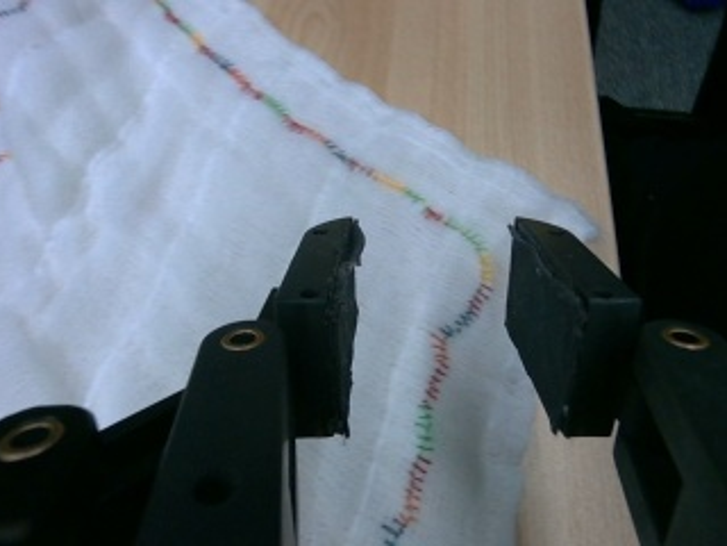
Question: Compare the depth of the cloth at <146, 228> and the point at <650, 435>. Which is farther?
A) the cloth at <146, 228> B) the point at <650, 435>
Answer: A

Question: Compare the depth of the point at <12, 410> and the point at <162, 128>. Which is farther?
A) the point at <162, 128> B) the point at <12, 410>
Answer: A

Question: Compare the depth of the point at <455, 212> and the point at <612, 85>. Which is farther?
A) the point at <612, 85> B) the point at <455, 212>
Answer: A

